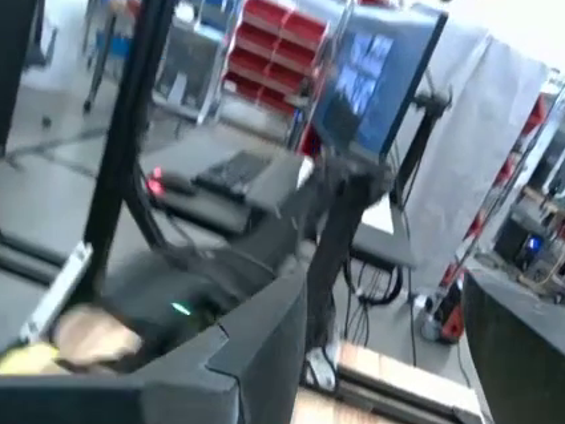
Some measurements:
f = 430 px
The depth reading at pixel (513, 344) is 0.07m.
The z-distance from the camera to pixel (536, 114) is 2.12m.
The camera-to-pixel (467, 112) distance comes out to 2.12m.
